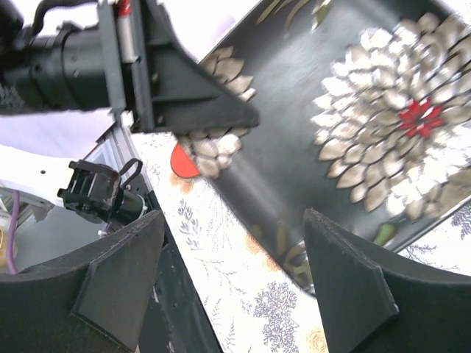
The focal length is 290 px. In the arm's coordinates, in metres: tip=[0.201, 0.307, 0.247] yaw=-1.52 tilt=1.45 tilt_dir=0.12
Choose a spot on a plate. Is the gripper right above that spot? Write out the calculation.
Plate: at (353, 132)
Spot straight below the gripper: (338, 292)
Offset right in the picture ~ 0.064 m
Offset up in the picture ~ 0.075 m
Picture right, in the arm's axes = (cos(yaw), sin(yaw)) = (cos(-1.52), sin(-1.52)) = (0.051, -0.999)
Picture up, in the arm's axes = (-sin(yaw), cos(yaw)) = (0.999, 0.051)
Move = offset right * picture right + offset up * picture up = 0.064 * (0.051, -0.999) + 0.075 * (0.999, 0.051) = (0.078, -0.060) m
Goal = tip + move = (0.201, 0.307) + (0.078, -0.060) = (0.279, 0.247) m
Length of the move = sqrt(0.078**2 + (-0.060)**2) = 0.098 m
Lined up (within 0.02 m)? 0.098 >= 0.02, so no
